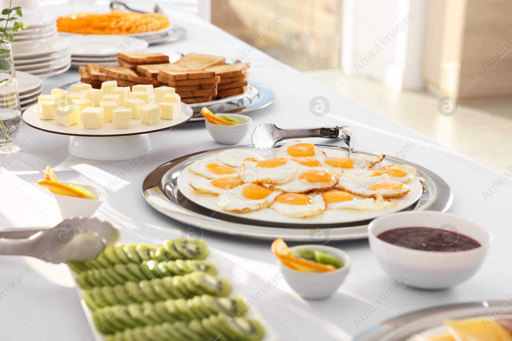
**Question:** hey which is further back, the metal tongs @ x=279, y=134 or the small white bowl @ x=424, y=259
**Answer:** The metal tongs, it's more distant.

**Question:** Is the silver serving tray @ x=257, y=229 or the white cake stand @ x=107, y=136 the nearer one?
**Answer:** Going with the silver serving tray.

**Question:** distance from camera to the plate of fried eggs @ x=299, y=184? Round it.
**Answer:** That's 119 cm.

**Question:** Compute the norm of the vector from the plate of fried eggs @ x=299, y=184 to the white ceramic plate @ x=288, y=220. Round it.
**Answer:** Approximately 10 cm.

